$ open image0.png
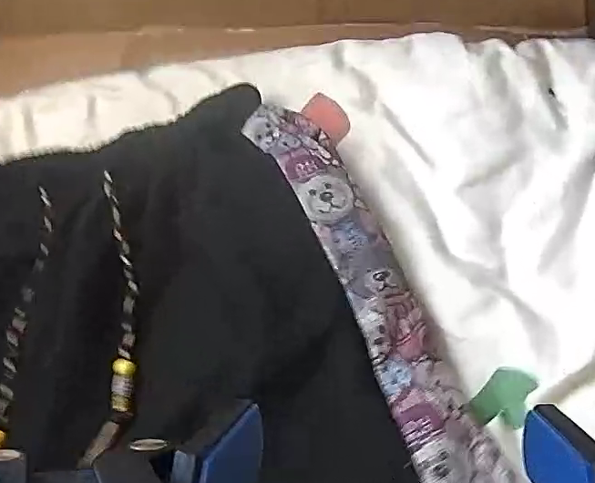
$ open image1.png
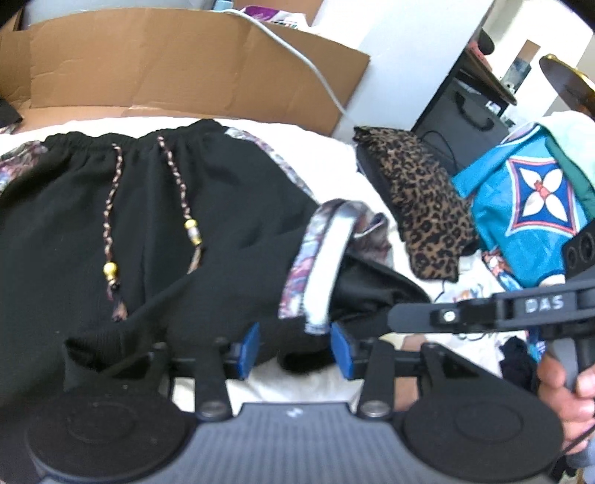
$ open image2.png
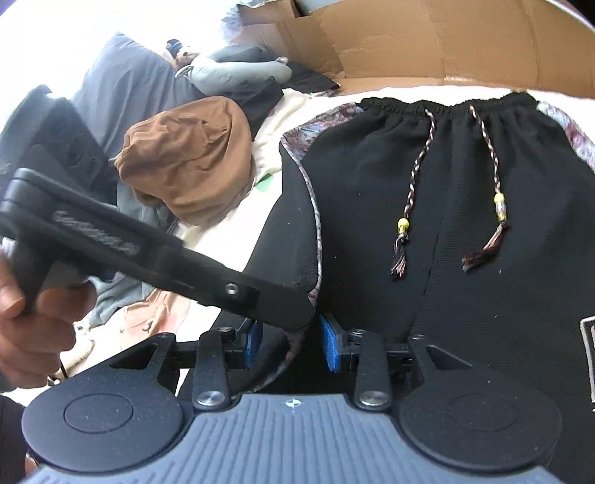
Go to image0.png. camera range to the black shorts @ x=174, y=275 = 44.1cm
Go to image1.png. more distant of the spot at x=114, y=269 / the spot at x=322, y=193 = The spot at x=322, y=193
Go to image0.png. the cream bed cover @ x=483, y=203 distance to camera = 41.2cm
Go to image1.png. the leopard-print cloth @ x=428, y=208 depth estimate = 40.1cm
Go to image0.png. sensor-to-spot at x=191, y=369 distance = 39.8cm
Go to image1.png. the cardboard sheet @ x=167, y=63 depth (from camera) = 37.2cm
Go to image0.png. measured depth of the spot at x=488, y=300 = 37.3cm
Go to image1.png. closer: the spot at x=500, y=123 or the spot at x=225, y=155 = The spot at x=225, y=155
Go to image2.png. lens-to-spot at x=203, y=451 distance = 4.0cm
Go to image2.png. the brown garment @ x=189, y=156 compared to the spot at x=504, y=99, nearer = The spot at x=504, y=99
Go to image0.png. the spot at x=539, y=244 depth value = 38.5cm
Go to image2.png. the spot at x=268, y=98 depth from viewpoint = 52.2cm
